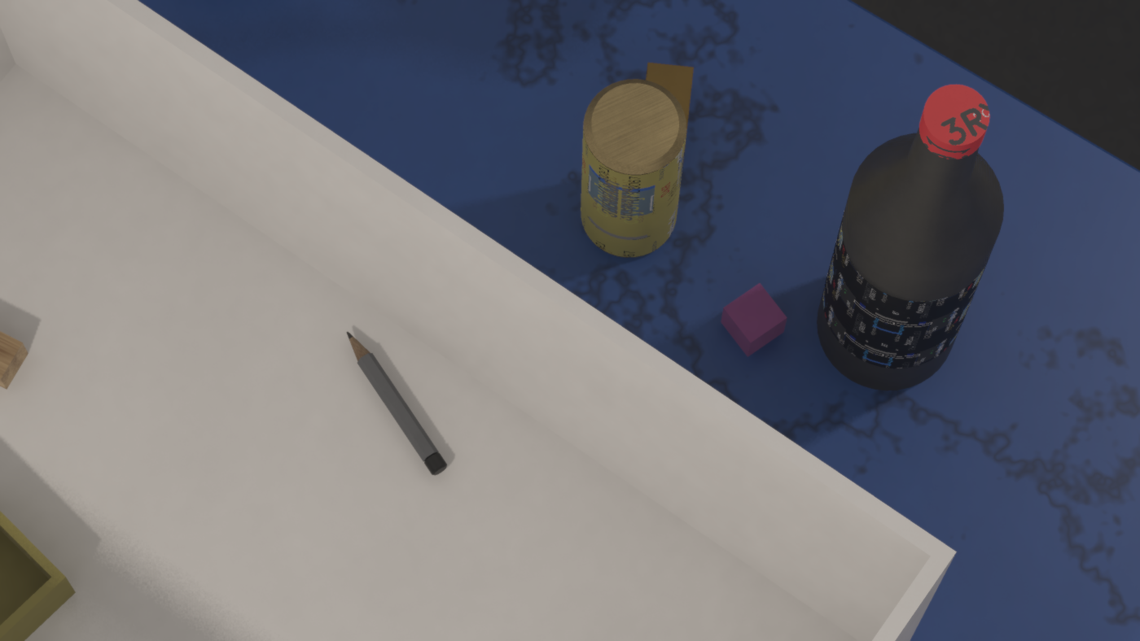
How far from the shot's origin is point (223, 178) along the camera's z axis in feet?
5.325

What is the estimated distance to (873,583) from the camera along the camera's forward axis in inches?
58.61

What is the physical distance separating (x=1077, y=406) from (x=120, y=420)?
51.8cm

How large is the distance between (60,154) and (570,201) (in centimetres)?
28.4

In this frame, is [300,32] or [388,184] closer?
[388,184]

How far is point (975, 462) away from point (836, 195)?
0.169m

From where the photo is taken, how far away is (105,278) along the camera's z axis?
165.9 centimetres

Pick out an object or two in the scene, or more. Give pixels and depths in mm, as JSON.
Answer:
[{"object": "pencil", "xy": [398, 407], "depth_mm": 1627}, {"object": "can", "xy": [632, 167], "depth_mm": 1543}]

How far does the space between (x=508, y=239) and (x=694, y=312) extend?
110 mm

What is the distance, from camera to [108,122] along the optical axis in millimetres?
1678

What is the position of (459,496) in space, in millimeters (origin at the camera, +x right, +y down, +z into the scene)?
(-59, 94, 1622)

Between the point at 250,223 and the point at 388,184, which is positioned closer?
the point at 388,184

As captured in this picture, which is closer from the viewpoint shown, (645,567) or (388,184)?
(388,184)

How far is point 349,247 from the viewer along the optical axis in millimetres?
1579

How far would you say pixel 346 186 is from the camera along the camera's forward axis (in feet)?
4.875

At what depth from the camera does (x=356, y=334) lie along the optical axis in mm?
1650

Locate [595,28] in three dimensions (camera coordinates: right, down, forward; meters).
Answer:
(0.015, -0.166, 1.712)

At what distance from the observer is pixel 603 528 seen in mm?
1617
